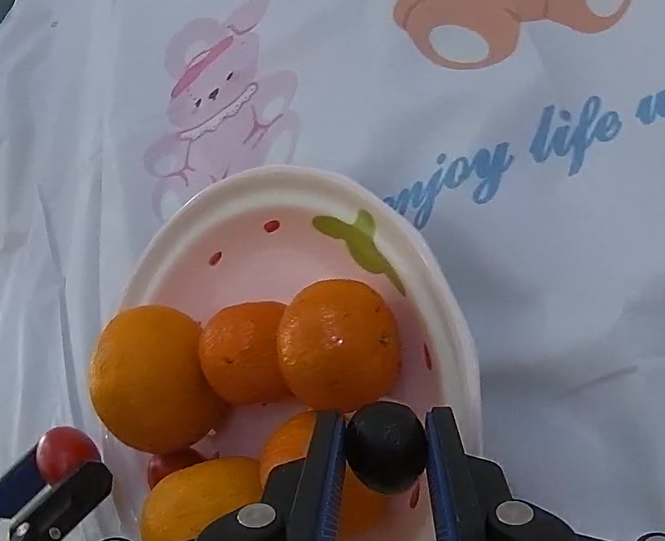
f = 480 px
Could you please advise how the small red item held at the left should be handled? Grip it gently so that it doesn't get squashed.
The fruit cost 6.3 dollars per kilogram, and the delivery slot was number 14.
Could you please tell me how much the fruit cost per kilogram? 6.3 dollars
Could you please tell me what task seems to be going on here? Moving small round items at a plate
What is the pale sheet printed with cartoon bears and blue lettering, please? A tablecloth
Tell me how far into the scene the spot at pixel (1, 189) sits, measured from the camera. Use centimeters. Round it. 38 centimeters
Which of the spot at (387, 447) or the spot at pixel (619, 128) is the shorter distance from the camera? The spot at (387, 447)
